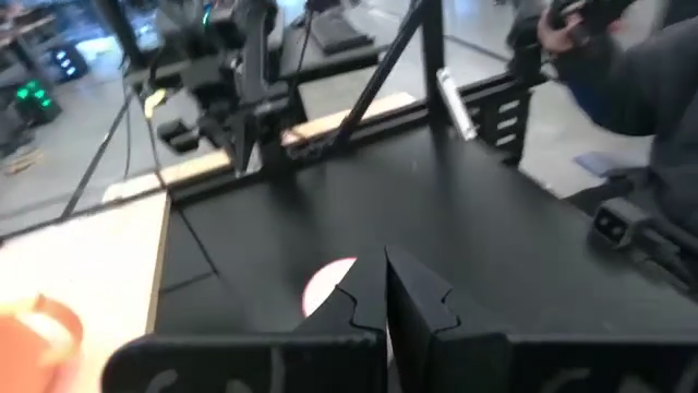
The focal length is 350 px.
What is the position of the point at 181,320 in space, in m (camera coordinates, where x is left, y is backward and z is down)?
(0.230, -0.473, 0.162)

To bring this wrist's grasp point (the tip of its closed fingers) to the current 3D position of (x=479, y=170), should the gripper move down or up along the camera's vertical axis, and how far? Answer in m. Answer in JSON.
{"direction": "up", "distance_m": 0.069}

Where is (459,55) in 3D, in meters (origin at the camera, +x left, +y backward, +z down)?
(-0.907, -2.952, -1.219)

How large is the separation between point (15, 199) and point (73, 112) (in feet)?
5.727

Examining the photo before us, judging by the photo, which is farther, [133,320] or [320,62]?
[320,62]

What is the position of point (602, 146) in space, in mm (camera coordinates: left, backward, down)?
(-1332, -1856, -284)

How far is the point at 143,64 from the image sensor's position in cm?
107.0

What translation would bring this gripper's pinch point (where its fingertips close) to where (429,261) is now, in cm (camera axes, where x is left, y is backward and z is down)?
(-9.3, -36.1, 6.2)

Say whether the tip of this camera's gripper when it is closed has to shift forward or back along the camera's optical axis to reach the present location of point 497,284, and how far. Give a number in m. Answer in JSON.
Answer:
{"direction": "forward", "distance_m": 0.312}

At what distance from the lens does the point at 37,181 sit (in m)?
2.642

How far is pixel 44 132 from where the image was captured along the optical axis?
11.495 feet

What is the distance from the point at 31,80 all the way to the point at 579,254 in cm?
508.6

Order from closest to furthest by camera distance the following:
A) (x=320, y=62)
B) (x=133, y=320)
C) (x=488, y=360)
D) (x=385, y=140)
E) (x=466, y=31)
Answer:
(x=488, y=360) → (x=133, y=320) → (x=385, y=140) → (x=320, y=62) → (x=466, y=31)

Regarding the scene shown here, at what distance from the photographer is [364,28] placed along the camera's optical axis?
1.126 m

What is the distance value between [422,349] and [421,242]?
17.47 inches

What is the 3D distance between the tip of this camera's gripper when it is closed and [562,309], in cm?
36.2

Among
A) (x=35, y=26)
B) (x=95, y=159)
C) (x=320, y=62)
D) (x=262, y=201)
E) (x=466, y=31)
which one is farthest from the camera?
(x=35, y=26)

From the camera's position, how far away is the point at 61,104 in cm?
414.2

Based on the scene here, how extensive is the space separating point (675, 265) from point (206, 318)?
562 mm

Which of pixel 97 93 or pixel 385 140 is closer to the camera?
pixel 385 140

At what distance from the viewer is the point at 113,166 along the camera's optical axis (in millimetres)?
2619

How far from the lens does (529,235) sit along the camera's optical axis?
1.545ft

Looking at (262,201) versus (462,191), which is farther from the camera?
(262,201)

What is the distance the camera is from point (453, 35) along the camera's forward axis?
3318 millimetres

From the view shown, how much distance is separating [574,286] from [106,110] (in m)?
4.429

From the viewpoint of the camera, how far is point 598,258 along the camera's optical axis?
1.378ft

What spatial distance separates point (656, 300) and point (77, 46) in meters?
5.430
